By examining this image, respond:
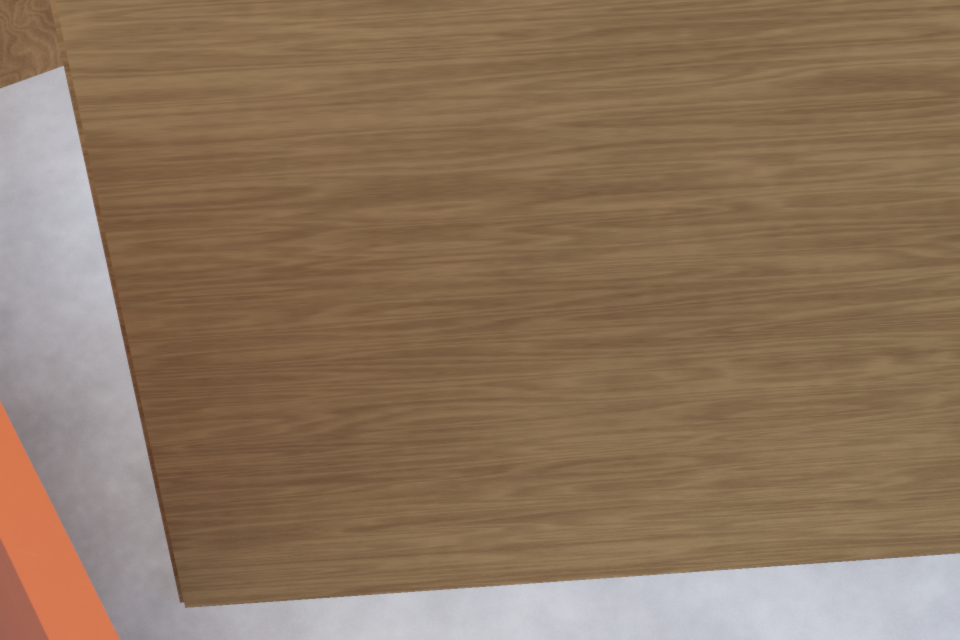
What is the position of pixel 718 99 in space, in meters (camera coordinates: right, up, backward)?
(0.100, 0.092, -0.861)

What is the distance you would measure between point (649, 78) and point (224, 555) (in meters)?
0.40

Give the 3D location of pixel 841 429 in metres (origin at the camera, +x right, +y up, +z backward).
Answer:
(0.185, -0.056, -1.056)

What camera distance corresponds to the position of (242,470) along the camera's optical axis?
104.1 centimetres

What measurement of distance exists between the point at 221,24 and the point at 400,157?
10.6cm

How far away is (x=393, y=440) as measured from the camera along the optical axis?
1.03 m

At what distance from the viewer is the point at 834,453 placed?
107.2 centimetres

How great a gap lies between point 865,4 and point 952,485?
36.7 cm

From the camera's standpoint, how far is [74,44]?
807mm

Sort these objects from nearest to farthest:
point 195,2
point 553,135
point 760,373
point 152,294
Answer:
point 195,2
point 553,135
point 152,294
point 760,373

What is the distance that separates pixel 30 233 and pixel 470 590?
0.38m

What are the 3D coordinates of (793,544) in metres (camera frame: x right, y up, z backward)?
(0.173, -0.124, -1.139)

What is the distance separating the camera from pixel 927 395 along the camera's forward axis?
1.04 meters

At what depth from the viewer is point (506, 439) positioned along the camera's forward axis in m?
1.04

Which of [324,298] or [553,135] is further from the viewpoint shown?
[324,298]

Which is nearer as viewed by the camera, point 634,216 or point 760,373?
point 634,216

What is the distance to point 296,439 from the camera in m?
1.02

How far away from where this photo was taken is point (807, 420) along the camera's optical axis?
1047 millimetres

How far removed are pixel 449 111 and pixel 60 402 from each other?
0.46 metres

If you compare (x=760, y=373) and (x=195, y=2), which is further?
(x=760, y=373)

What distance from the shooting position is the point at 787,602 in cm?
114.0

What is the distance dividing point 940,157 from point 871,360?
0.14 meters

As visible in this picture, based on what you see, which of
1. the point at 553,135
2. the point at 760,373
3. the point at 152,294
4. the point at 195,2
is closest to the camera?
the point at 195,2
